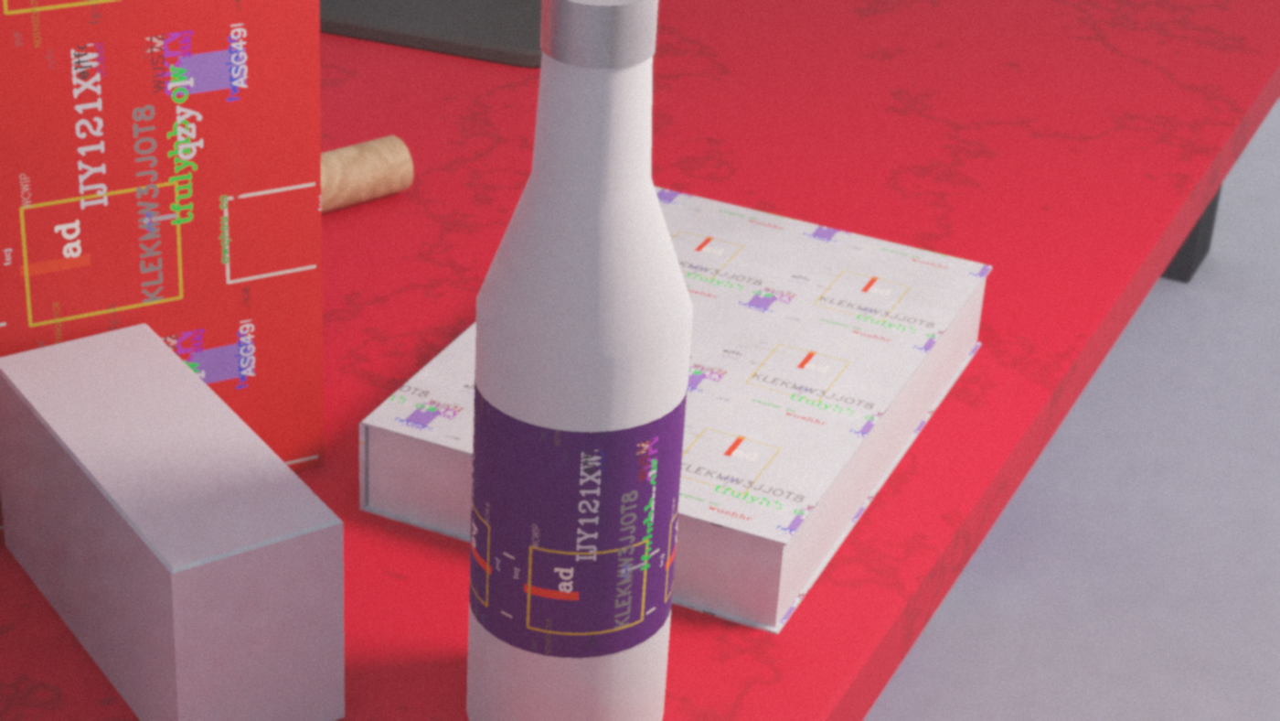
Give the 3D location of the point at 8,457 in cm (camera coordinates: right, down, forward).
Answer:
(-20.1, 3.1, 74.9)

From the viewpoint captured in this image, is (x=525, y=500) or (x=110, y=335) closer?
(x=525, y=500)

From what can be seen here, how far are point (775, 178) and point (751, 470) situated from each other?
318mm

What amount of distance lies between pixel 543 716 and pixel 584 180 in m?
0.165

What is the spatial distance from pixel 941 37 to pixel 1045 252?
25.7 centimetres

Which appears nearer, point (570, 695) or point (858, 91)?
point (570, 695)

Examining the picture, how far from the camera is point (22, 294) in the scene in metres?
0.744

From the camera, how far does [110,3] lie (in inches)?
28.12

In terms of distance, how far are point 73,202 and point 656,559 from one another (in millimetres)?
222

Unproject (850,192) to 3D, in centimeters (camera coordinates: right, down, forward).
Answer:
(9.5, -7.6, 106.3)

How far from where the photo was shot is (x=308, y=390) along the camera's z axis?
2.670 feet

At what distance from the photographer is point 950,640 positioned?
2.014 meters

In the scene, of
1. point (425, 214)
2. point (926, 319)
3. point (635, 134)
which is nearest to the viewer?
point (635, 134)

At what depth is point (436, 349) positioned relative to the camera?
91.2 centimetres

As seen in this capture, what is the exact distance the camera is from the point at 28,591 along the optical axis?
75.5 cm

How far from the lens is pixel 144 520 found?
66.6 cm

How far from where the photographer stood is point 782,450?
0.790 m

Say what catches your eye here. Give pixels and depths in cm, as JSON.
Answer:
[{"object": "bottle", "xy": [580, 398], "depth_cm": 63.1}]
